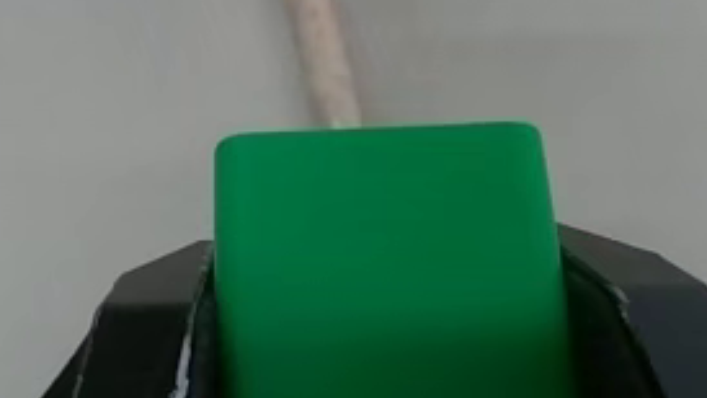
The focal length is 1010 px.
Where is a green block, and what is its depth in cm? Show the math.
Pixel: (390, 288)
Edge pixels: (221, 324), (564, 302)
Size in the image = √((564 − 221)² + (324 − 302)²) = 344 px
True size ≈ 2.7 cm
Distance from the camera = focal length × true size / size in the image = 1010 × 2.7 / 344 = 7.9 cm
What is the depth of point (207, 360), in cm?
7.6
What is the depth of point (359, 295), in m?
0.080
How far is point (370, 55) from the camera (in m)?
0.111
